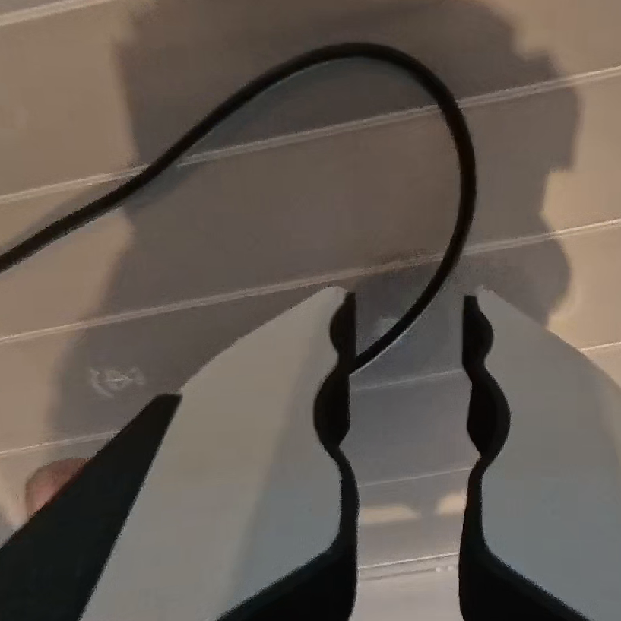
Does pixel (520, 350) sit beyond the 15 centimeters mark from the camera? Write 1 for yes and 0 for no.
0
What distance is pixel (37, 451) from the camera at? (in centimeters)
19.1
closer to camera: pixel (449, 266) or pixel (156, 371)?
pixel (449, 266)
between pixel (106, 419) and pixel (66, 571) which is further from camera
pixel (106, 419)
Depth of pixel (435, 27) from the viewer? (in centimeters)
12.8
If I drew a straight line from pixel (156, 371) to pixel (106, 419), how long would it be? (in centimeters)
2.3
